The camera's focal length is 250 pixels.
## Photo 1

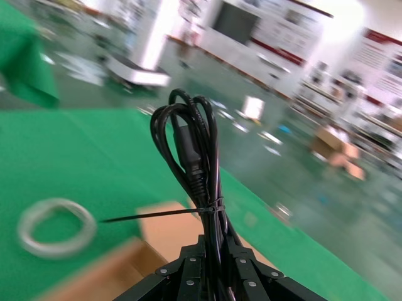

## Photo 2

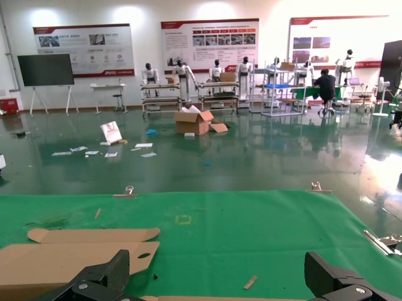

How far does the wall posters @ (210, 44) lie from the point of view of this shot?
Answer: Close to 6.68 m.
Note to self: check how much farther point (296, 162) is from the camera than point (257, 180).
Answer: By about 0.52 m.
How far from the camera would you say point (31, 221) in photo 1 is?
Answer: Depth: 0.34 m.
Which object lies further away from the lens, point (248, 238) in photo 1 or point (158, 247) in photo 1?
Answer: Farther: point (248, 238) in photo 1
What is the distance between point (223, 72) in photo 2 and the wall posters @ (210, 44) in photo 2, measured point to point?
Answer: The distance is about 0.83 m.
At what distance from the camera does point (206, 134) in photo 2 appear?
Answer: About 4.88 m.
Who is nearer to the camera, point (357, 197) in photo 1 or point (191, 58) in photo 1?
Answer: Point (357, 197) in photo 1, I think.
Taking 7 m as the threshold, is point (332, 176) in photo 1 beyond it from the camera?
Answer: no
